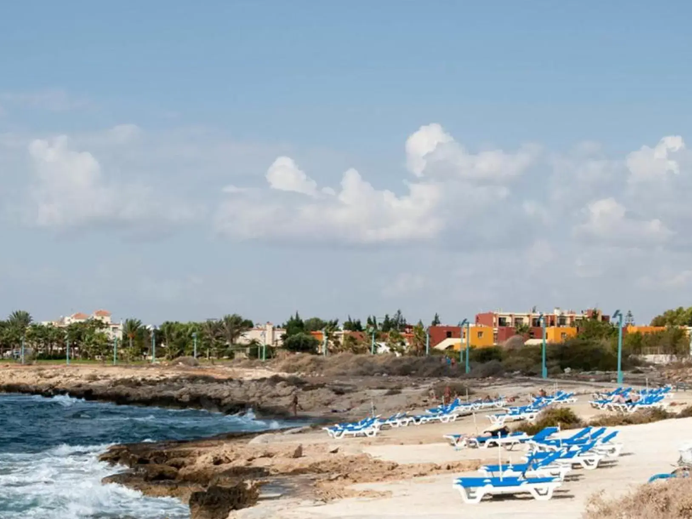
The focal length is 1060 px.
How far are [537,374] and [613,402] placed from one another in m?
35.0

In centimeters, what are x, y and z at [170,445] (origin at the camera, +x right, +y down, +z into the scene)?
(-541, 578, 3286)

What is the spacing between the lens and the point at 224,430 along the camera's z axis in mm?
43977

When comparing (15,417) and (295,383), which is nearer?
(15,417)

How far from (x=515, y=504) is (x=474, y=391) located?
3573 centimetres

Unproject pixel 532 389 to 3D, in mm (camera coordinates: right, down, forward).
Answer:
(8866, 6156, 49699)

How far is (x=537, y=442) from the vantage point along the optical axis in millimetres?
22217

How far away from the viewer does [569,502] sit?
611 inches

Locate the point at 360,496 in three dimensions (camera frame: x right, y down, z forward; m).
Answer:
(0.25, 4.04, 17.88)

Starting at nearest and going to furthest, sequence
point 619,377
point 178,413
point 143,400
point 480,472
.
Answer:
point 480,472 < point 619,377 < point 178,413 < point 143,400

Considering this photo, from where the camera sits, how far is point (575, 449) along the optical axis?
19284mm

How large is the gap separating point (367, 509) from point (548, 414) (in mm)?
15590

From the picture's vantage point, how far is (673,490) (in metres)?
11.8

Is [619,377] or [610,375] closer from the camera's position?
[619,377]

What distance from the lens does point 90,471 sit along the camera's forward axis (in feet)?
89.5

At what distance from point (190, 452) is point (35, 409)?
36.3 metres

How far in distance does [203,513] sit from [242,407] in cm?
4191

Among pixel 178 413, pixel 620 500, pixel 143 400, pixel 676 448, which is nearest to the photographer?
pixel 620 500

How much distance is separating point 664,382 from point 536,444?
3142cm

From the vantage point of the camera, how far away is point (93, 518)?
19348 mm

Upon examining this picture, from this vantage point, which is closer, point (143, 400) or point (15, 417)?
point (15, 417)

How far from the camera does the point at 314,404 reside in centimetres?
5767

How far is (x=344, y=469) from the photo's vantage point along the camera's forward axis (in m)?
23.0
